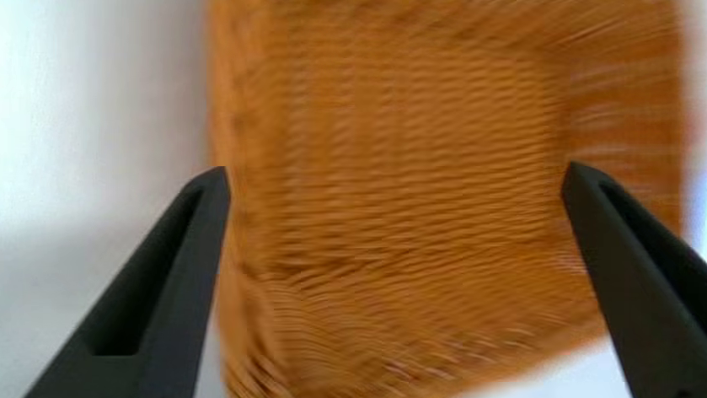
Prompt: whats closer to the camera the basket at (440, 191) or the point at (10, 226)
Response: The point at (10, 226) is closer.

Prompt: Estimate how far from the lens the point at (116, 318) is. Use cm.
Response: 8.2 centimetres or so.

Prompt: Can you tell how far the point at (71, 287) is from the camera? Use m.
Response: The depth is 0.207 metres.

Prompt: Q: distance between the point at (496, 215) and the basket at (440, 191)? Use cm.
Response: Close to 4.8 centimetres.

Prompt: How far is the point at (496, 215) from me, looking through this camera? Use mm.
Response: It's about 331 millimetres away.

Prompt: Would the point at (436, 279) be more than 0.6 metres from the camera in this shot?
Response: no

